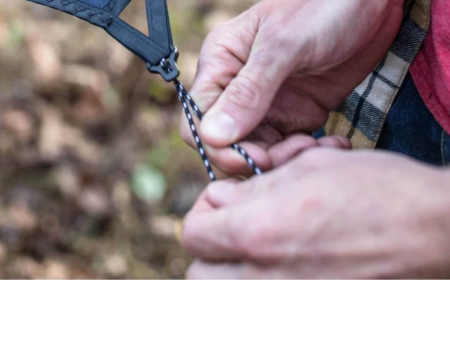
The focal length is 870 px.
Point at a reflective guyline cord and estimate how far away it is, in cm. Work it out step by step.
Location: (191, 107)
Edge pixels: (160, 60), (255, 173)
Apparent span = sqrt((255 - 160)^2 + (173 - 60)^2) = 148 px
Real span ≈ 8.0 cm
Distance from the camera = focal length * real span / apparent span = 870 * 8.0 / 148 = 47.0 cm
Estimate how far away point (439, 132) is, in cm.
46.2
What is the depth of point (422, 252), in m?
0.339
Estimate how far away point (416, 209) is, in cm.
33.9
